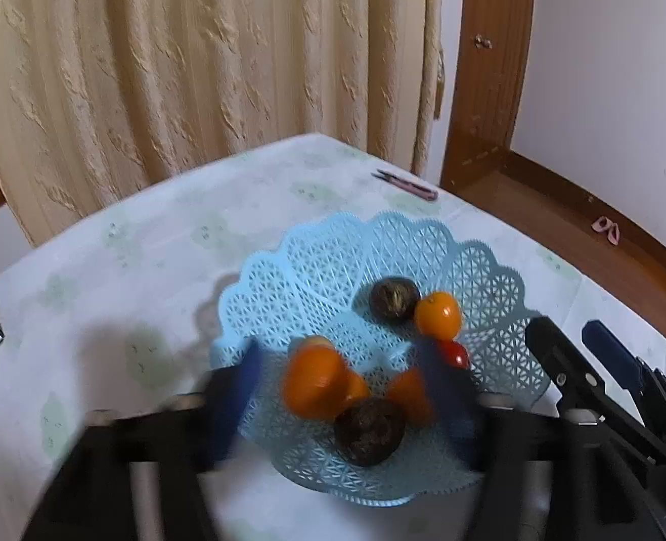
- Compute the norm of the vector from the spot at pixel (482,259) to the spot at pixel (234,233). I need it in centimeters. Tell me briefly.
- Estimated: 25.1cm.
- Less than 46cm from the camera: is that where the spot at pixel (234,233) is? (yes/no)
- yes
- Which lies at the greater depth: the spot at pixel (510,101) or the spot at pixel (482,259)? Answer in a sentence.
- I'd go with the spot at pixel (510,101).
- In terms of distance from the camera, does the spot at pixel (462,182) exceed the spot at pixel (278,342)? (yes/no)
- yes
